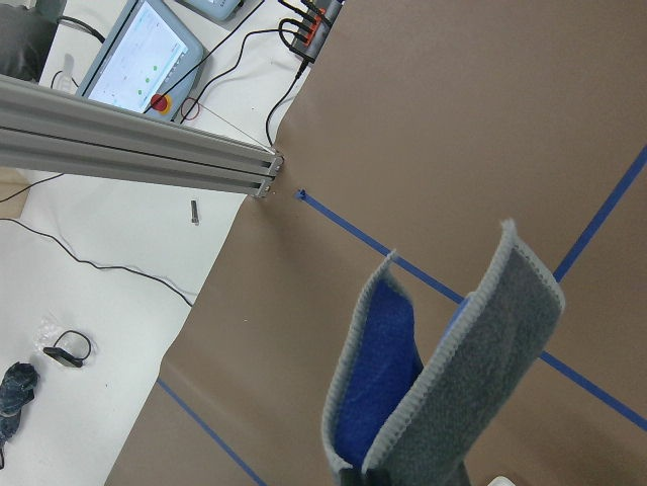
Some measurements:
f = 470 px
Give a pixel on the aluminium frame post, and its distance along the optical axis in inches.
(143, 152), 17.9 in
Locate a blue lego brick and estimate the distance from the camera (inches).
not in frame
